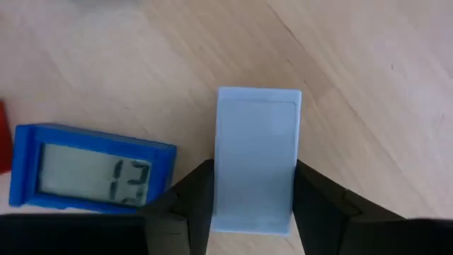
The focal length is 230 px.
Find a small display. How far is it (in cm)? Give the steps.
Location: (82, 173)
Edge pixels: (40, 167), (148, 184)
Apparent size = √((148 - 40)² + (184 - 167)²) = 109 px
Physical size ≈ 4.5 cm
Distance from the camera = focal length · physical size / apparent size = 230 · 4.5 / 109 = 9.5 cm
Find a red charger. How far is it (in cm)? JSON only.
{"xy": [5, 134], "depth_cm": 10.0}
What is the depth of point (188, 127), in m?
0.104
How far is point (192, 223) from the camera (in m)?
0.068
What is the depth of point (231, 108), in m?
0.093
